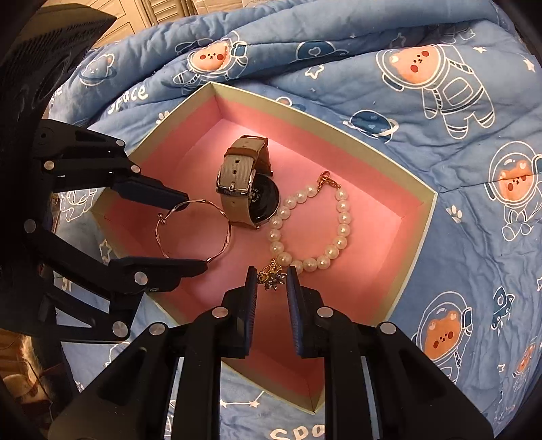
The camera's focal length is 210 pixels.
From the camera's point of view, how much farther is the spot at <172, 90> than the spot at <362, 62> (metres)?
0.048

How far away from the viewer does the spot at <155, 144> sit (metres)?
0.143

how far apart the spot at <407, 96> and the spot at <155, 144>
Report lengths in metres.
0.216

